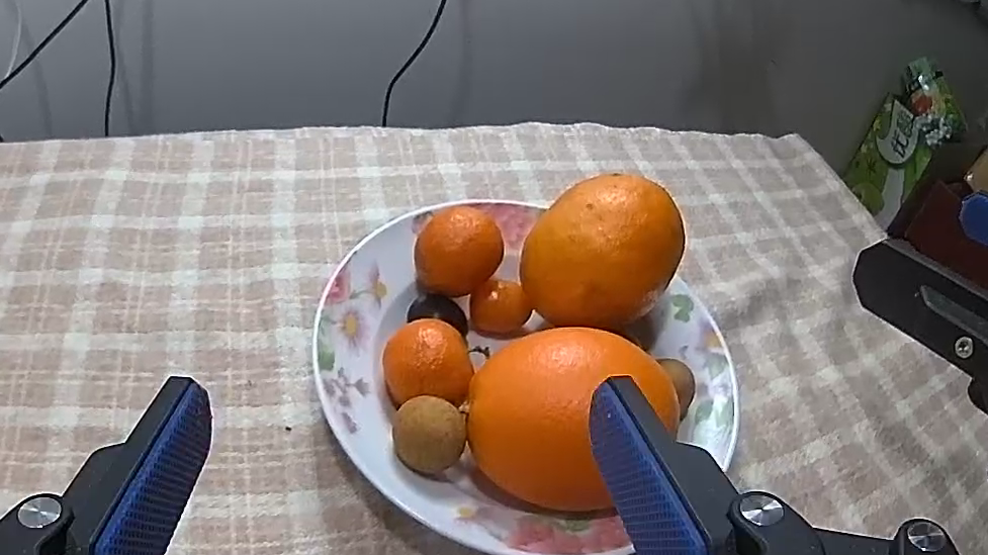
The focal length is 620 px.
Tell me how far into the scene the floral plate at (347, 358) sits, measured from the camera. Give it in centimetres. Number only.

23.2

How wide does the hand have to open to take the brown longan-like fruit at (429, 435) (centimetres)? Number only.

2.5

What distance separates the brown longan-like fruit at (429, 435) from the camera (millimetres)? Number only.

195

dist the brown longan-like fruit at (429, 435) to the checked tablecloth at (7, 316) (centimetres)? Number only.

20.2

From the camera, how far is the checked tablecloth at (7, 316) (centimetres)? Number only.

24.7

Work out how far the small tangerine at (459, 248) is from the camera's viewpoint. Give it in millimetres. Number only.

251

